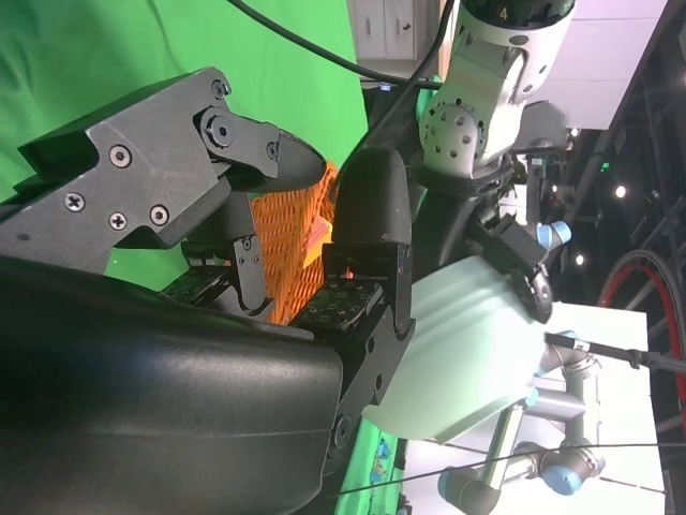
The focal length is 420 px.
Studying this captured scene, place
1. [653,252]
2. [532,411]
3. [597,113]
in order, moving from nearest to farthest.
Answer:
[532,411]
[597,113]
[653,252]

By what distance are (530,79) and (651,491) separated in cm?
209.7

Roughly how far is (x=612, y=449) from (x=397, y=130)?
1626 millimetres

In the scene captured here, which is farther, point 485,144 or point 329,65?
point 329,65

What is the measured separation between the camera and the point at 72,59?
0.235m

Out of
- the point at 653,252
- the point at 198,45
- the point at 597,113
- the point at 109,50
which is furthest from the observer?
the point at 653,252

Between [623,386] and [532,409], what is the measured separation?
0.528 meters

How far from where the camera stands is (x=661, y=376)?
407.6 cm

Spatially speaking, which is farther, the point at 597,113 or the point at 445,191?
the point at 597,113

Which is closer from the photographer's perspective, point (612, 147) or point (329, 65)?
point (329, 65)

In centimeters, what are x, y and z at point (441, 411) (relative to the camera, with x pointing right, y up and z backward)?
(6.3, -10.5, -28.1)

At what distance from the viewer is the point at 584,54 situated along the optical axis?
232.5cm

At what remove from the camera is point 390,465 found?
98.6 centimetres

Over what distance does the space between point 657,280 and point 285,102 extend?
5.100 metres

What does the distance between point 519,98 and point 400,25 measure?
7.162 ft

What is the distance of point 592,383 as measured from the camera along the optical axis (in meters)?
1.609

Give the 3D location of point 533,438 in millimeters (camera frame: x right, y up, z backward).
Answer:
(756, -743, -1690)

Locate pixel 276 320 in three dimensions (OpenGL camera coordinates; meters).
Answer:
(-0.056, -0.050, -0.325)

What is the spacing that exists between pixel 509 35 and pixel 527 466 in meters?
1.725

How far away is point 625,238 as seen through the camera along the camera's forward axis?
5113 millimetres

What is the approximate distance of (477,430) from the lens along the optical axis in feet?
6.195

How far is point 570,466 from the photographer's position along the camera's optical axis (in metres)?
1.481

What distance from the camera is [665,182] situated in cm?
429.0
